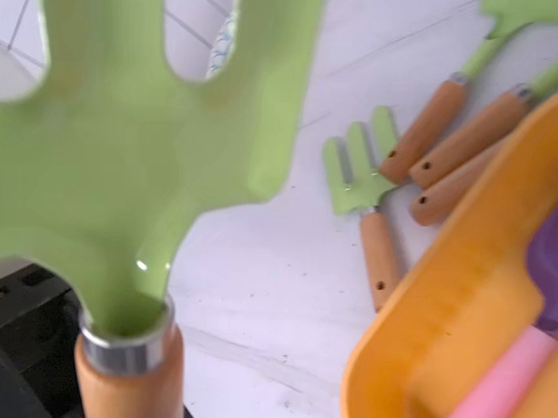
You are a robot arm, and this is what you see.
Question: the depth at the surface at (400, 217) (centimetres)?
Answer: 38.6cm.

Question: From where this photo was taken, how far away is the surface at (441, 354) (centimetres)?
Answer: 31.7cm.

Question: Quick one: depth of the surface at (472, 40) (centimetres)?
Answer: 40.7cm.

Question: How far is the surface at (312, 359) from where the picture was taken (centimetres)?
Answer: 38.9cm.

